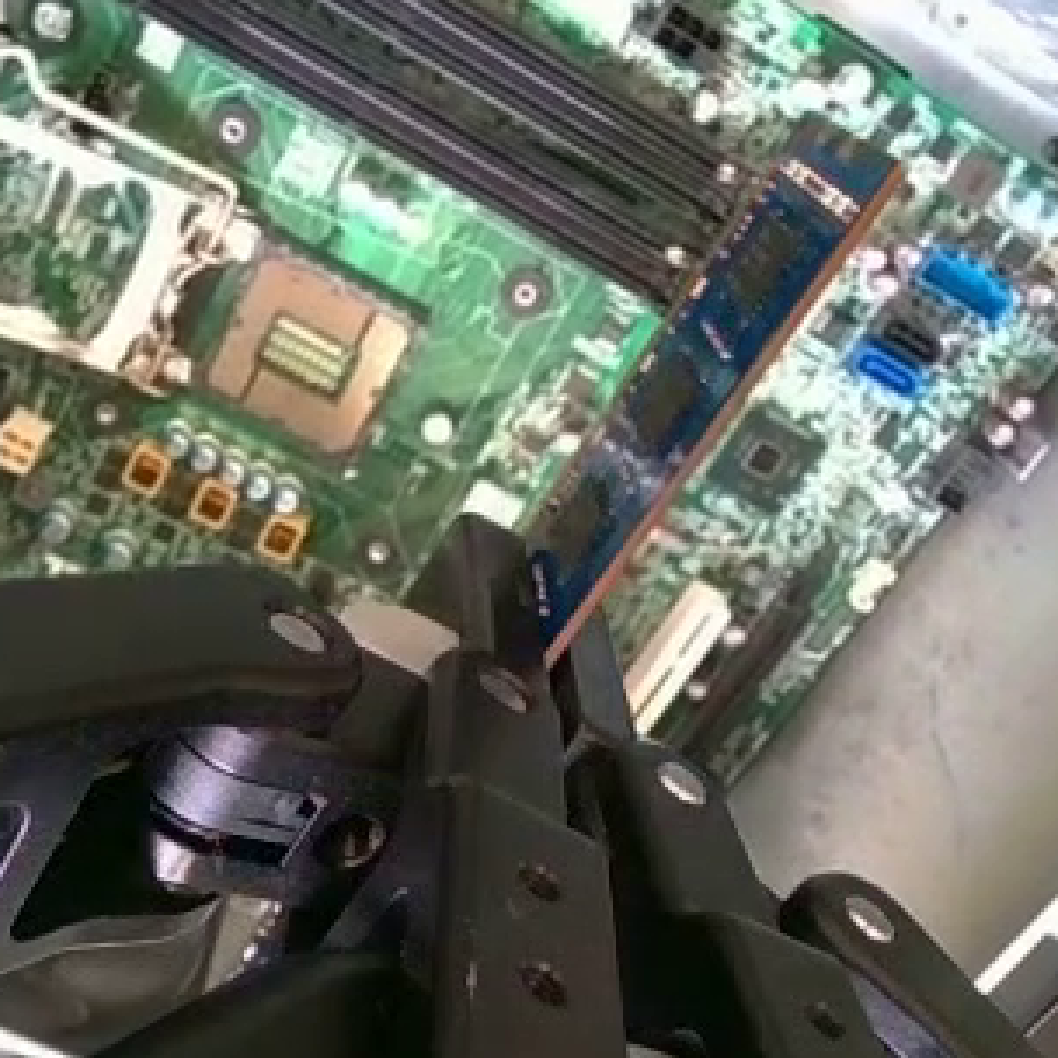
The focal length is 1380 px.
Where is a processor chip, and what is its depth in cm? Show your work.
Position in the image: (311, 346)
Edges: (235, 315), (384, 389)
Size in pixels = sqrt((384 - 235)^2 + (389 - 315)^2) = 166 px
True size ≈ 3.9 cm
Depth = focal length * true size / size in pixels = 1380 * 3.9 / 166 = 32.4 cm
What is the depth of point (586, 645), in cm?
14.5
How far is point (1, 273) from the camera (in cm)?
32.1
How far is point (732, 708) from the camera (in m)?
0.367
